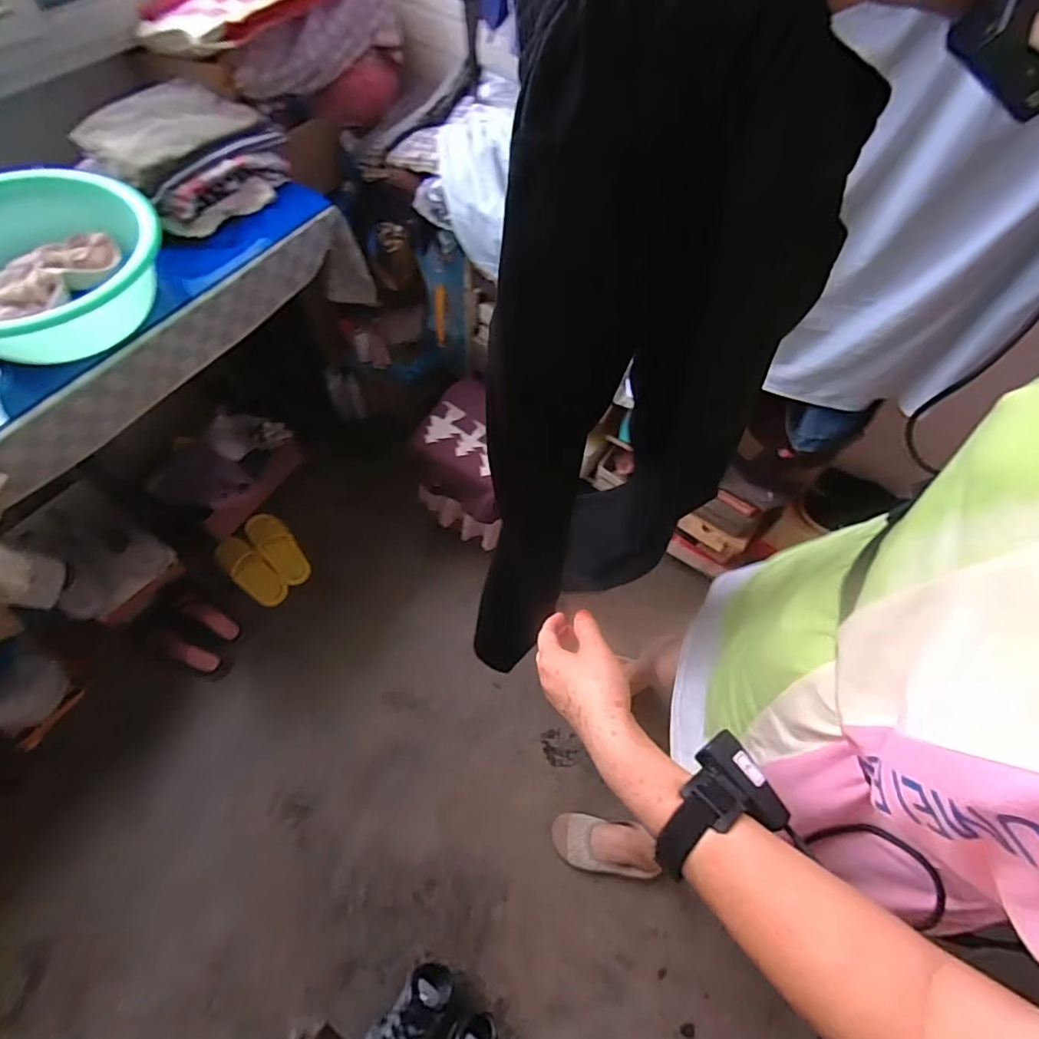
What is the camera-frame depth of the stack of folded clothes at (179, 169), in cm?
96.9
